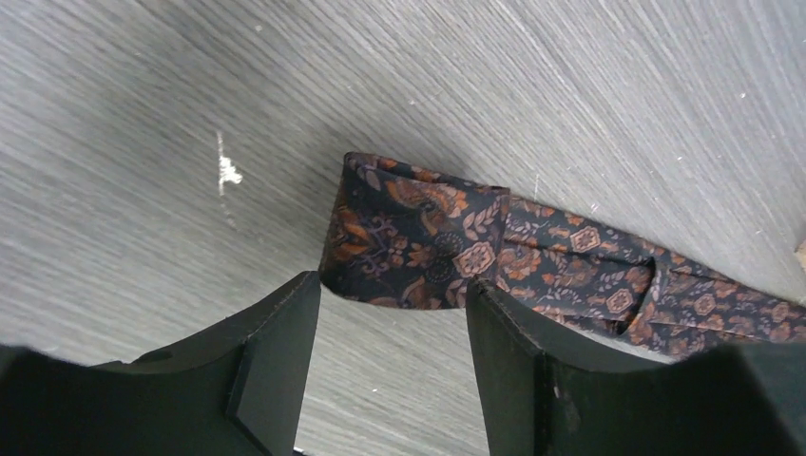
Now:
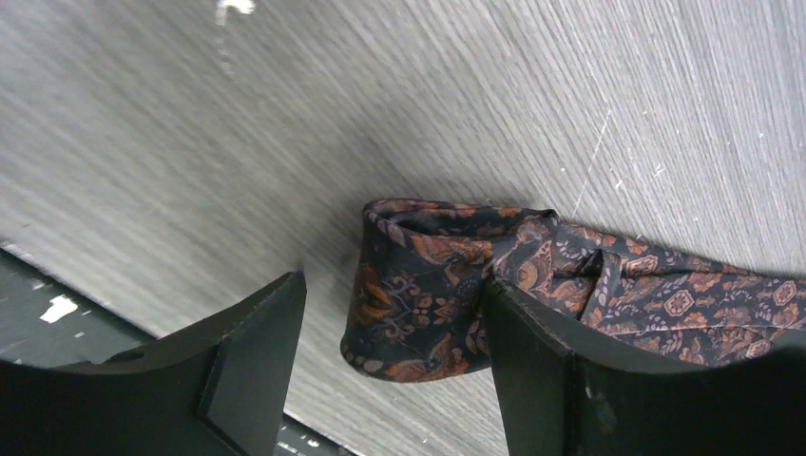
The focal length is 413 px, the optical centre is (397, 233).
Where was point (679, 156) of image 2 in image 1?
[608, 192]
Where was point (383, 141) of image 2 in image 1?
hidden
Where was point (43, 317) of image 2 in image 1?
hidden
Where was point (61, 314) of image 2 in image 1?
hidden
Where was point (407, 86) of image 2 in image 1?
hidden
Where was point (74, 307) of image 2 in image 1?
hidden
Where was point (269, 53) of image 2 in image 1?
[257, 203]
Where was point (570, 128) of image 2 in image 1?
hidden
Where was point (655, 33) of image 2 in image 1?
[559, 109]
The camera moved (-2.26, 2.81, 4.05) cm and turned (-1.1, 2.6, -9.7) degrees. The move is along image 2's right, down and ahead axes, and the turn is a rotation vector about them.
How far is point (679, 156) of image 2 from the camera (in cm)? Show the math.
Same point in image 1: (608, 192)
Lens distortion: small
Corrected for the turn = (608, 192) rotated by (1.1, -2.6, 9.7) degrees = (590, 219)
Parallax in x = 590 - 679 = -89 px
Pixels from centre = 590 - 397 = 193 px
Depth = (focal length · move right - pixels from centre · move ahead) / parallax = (413 · (-2.26) - 193 · 4.05) / (-89) = (-933.38 - 781.65) / (-89) = -1715.03 / (-89) = 19.3 cm
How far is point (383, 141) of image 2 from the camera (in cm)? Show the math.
Same point in image 1: hidden, so can't triangulate
Depth by eye ≈ 14.2 cm
